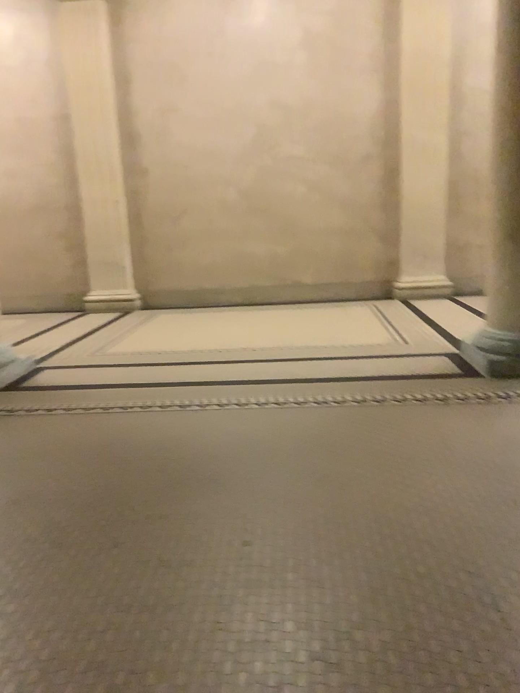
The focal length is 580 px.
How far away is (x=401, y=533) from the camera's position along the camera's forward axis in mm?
2102

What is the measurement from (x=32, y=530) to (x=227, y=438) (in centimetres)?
115

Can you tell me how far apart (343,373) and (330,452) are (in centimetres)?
149

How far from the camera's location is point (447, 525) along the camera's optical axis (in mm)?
2152

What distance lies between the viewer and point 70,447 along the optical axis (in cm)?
307

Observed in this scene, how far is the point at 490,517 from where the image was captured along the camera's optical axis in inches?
87.0

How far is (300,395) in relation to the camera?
384 centimetres

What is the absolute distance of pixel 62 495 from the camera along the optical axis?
251 cm

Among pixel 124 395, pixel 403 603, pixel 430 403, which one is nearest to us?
pixel 403 603

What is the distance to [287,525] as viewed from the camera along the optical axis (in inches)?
86.2

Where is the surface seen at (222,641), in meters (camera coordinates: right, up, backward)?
(-0.10, -0.83, -1.59)

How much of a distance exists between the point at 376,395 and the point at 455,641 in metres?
2.27

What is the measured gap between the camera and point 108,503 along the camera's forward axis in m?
2.42

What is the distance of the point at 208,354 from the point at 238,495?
2451 mm

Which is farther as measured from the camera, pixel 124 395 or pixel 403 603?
pixel 124 395

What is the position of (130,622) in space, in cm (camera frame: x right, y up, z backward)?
(-38, -83, -168)

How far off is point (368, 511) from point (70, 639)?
1167 mm

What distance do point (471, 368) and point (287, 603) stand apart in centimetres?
295

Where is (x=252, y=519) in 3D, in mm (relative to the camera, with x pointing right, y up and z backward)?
(-27, -704, -2244)

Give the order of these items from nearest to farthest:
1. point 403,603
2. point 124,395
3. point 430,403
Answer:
1. point 403,603
2. point 430,403
3. point 124,395

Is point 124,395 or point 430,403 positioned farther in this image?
point 124,395

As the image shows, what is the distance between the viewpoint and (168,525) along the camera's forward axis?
2225mm
